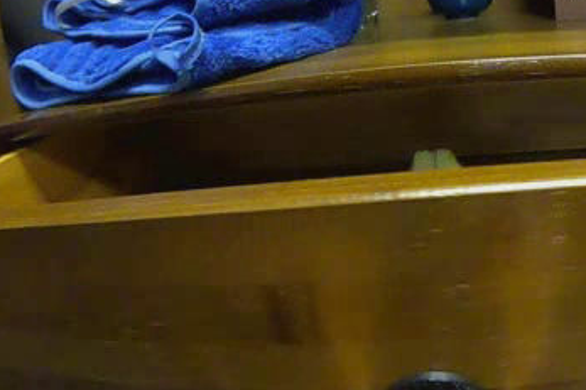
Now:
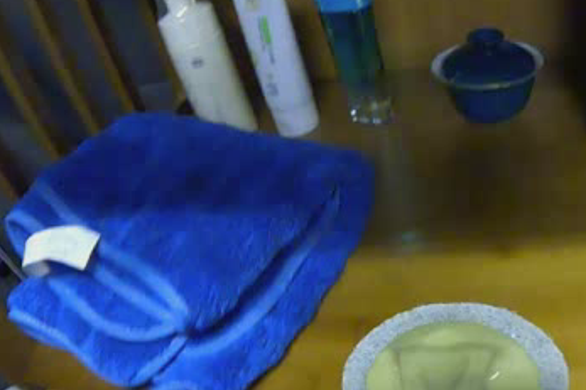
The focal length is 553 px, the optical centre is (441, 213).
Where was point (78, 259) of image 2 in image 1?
[102, 7]
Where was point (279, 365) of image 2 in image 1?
[272, 68]
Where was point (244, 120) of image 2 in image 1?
hidden
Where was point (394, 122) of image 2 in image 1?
[382, 26]
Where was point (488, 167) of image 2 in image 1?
[458, 28]
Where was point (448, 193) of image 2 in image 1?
[424, 34]
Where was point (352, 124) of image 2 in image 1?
hidden
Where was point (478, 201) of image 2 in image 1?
[450, 33]
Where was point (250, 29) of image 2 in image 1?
out of view
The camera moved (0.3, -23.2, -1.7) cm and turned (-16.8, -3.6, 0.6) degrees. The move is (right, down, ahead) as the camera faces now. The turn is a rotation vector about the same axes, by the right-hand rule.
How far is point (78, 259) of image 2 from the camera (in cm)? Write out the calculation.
Same point in image 1: (102, 7)
Lens distortion: too large to triangulate
Estimated depth ≈ 23.3 cm
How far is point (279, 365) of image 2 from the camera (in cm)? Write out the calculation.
Same point in image 1: (272, 68)
Lens distortion: too large to triangulate
Estimated depth ≈ 24.6 cm
